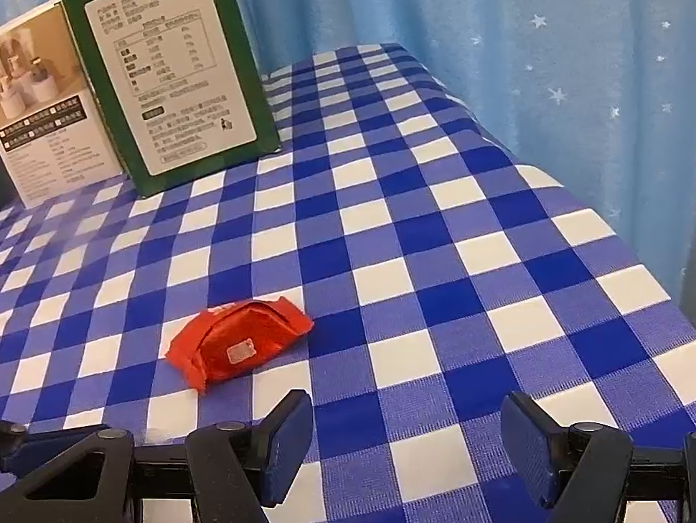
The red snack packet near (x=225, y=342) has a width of three centimetres.
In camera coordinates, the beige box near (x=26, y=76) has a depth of thirty-eight centimetres.
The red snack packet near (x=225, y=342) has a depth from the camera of twenty-three centimetres.
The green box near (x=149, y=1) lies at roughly thirty-one centimetres from the camera.
